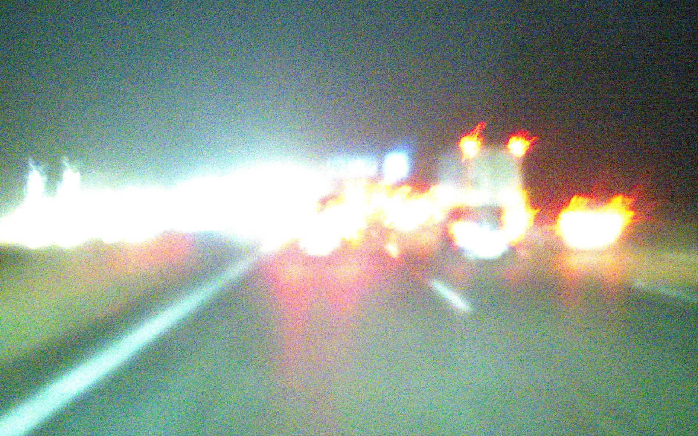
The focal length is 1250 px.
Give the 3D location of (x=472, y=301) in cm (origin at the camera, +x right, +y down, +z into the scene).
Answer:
(188, 130, 1868)

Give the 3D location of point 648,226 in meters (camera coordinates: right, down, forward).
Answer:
(8.51, 0.37, 35.11)

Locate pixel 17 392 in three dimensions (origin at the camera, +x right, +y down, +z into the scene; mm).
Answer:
(-2596, 1399, 9819)

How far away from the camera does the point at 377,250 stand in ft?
94.6

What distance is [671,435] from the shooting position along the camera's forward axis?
8.15 m

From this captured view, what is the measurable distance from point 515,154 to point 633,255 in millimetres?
22370

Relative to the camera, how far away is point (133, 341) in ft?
43.2

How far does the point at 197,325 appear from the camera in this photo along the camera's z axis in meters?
14.9

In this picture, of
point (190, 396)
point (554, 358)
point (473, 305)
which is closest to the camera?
point (190, 396)

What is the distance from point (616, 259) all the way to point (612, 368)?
78.4ft

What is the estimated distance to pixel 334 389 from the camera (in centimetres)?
978

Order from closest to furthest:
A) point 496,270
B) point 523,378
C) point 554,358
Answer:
1. point 523,378
2. point 554,358
3. point 496,270

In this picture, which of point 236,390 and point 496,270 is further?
point 496,270

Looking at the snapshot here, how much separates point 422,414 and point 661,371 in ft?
10.8

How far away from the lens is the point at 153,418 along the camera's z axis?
8863 millimetres

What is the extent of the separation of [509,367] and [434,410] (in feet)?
7.99

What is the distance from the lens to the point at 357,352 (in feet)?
41.0

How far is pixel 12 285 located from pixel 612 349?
617 cm

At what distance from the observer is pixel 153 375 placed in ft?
35.4

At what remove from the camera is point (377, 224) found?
2881 cm

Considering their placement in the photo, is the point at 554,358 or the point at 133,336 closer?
the point at 554,358

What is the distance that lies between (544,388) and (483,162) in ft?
154
